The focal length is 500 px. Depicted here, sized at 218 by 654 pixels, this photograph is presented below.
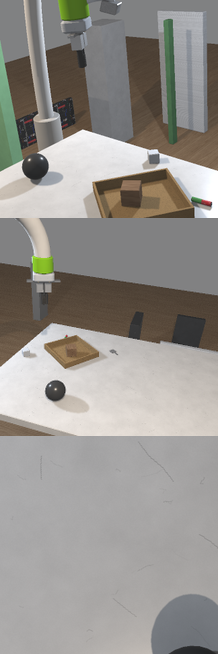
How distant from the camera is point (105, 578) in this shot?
1.379ft

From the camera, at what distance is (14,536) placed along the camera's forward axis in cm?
41.6

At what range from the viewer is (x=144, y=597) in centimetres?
42.2

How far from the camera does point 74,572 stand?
421 millimetres
